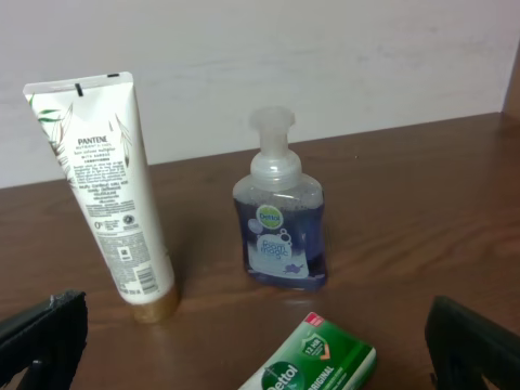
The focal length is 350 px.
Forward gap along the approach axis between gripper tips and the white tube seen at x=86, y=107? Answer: Around 16.1 centimetres forward.
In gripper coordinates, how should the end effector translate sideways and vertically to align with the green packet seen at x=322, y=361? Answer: You'd move 4.3 centimetres right and 11.4 centimetres down.
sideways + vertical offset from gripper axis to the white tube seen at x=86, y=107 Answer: Move the gripper 11.1 centimetres left and 2.7 centimetres up.
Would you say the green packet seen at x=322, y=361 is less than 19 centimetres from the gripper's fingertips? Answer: Yes
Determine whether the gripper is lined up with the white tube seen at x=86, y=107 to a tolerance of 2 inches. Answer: No
